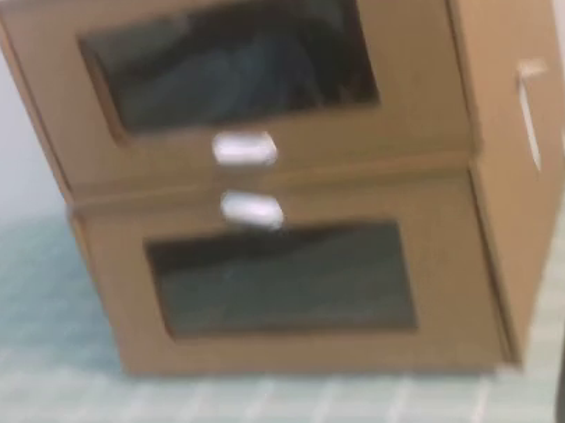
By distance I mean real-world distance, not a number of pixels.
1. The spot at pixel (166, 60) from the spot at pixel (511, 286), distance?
9.6 inches
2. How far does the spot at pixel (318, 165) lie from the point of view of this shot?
19.1 inches
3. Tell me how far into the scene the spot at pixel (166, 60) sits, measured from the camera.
19.8 inches
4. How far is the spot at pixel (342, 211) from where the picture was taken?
19.3 inches
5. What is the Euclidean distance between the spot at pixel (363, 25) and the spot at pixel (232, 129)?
4.2 inches
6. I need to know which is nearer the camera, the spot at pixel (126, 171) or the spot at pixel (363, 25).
the spot at pixel (363, 25)
